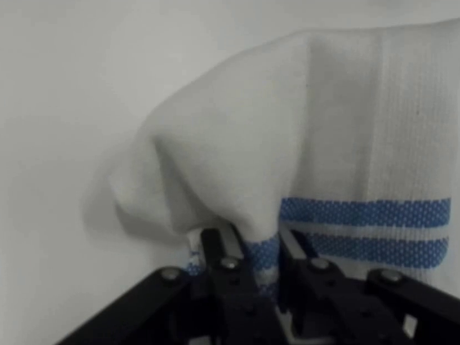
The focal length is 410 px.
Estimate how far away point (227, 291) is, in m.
0.112
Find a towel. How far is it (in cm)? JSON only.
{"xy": [302, 139], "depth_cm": 15.2}
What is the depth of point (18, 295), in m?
0.183
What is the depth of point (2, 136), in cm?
18.8
